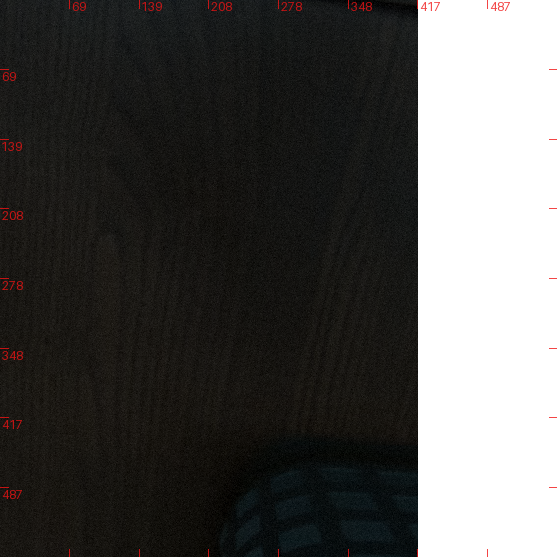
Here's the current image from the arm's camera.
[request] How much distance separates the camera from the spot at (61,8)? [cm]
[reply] It's about 30.0 centimetres away.
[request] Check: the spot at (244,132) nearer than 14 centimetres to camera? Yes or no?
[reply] no
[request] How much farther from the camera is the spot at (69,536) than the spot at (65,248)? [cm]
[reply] About 6.9 centimetres.
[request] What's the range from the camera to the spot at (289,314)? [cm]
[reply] Looks like 36.4 centimetres.
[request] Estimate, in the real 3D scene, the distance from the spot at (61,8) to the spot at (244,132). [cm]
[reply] It comes to 10.9 centimetres.
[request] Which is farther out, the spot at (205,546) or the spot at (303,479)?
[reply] The spot at (205,546) is farther.
